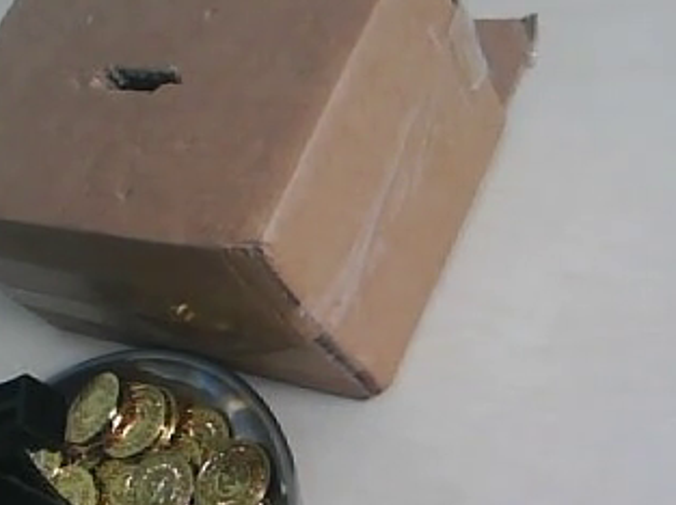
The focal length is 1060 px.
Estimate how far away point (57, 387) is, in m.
0.485
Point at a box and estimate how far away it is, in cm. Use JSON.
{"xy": [210, 147], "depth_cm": 35.8}
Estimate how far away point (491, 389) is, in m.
0.391
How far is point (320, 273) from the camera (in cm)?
35.5
